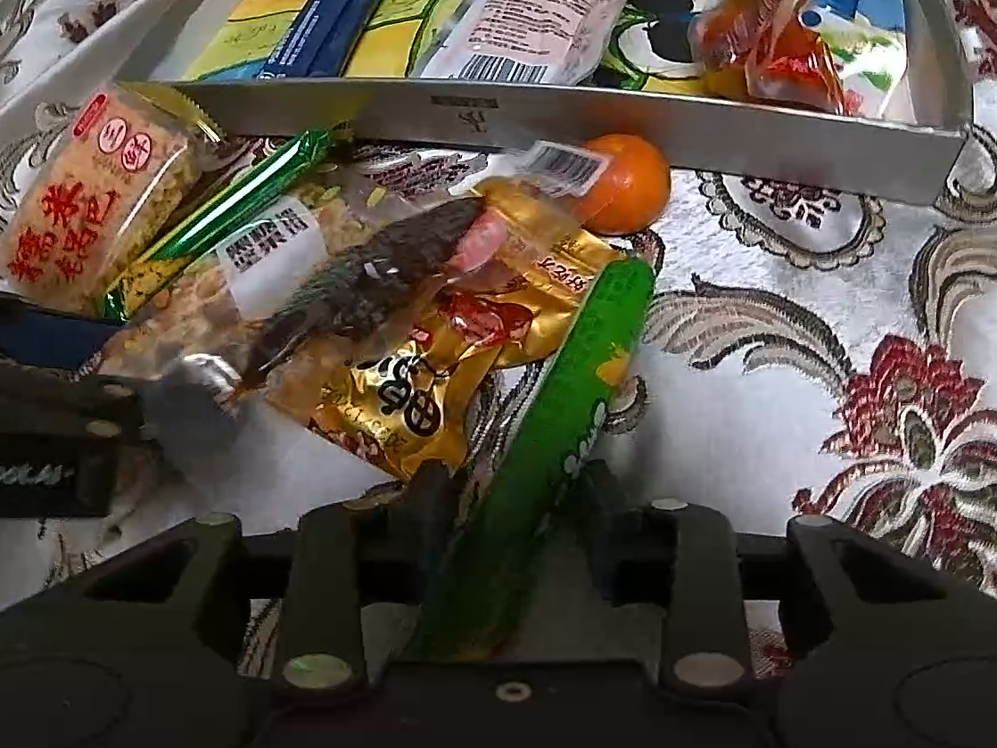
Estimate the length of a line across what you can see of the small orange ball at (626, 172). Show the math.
Physical size ≈ 3.2 cm
Edges: (622, 235), (629, 134)
Size in pixels = √((629 - 622)² + (235 - 134)²) = 101 px
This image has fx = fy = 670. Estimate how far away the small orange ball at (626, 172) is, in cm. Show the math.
Distance = focal length × physical size / size in pixels = 670 × 3.2 / 101 = 21.2 cm
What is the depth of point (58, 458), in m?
0.099
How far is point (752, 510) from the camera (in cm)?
14.5
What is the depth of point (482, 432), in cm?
17.1
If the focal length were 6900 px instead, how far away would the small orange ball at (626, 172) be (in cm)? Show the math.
Distance = focal length × physical size / size in pixels = 6900 × 3.2 / 101 = 218.6 cm
